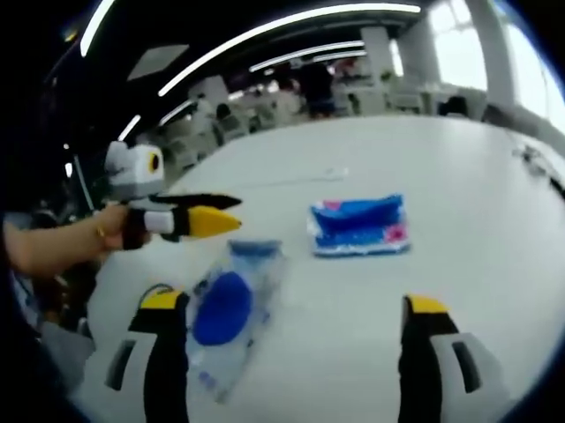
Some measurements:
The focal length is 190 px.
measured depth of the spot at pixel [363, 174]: 36.8 cm
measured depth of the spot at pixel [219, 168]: 68.8 cm
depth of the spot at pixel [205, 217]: 15.9 cm
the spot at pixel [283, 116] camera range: 228.3 cm
